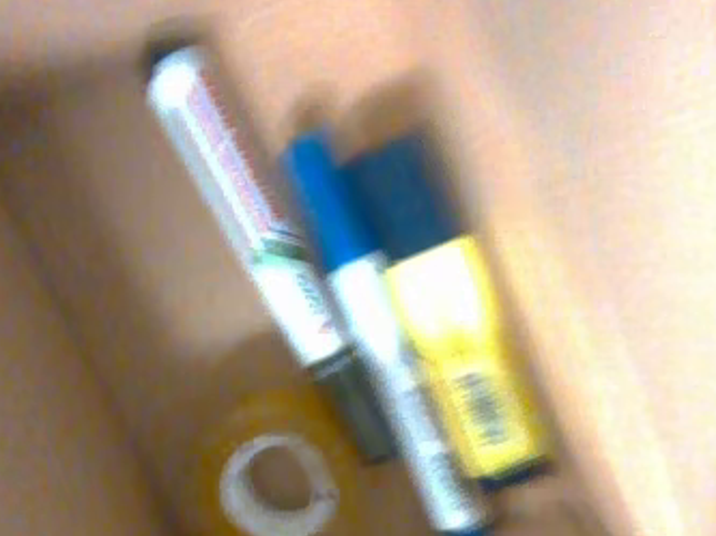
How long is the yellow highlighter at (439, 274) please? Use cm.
It's 11.4 cm long.
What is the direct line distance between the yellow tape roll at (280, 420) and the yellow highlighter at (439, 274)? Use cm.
Somewhere around 6.8 cm.
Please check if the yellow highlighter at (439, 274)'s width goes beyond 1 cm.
Yes.
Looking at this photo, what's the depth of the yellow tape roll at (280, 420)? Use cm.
Maybe 22.1 cm.
